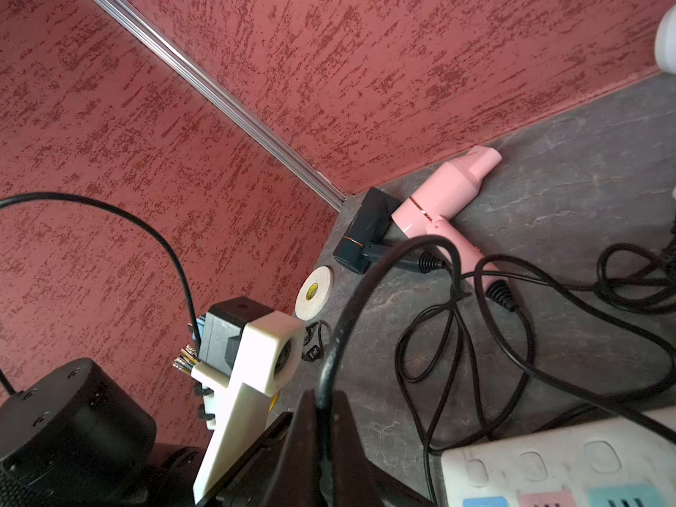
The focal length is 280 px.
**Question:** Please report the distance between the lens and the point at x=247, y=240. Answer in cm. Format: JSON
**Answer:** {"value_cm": 70.6}

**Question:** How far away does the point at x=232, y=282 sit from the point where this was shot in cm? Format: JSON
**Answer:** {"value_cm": 68.0}

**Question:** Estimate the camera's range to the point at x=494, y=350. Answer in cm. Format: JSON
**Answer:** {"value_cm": 30.1}

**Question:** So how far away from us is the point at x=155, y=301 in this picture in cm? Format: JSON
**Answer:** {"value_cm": 58.6}

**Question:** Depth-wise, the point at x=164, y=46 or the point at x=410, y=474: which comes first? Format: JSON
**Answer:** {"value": "point at x=410, y=474"}

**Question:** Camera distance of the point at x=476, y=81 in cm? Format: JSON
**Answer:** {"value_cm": 43.0}

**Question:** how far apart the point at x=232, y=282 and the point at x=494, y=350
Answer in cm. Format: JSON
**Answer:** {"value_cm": 56.4}

